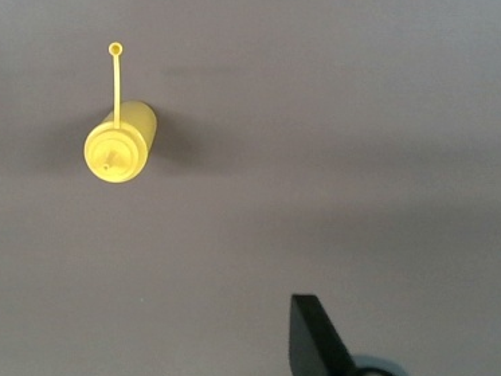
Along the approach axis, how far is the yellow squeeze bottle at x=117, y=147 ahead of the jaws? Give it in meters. Looks like 0.219 meters.
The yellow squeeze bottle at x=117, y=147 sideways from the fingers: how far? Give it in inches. Maybe 1.2 inches left.
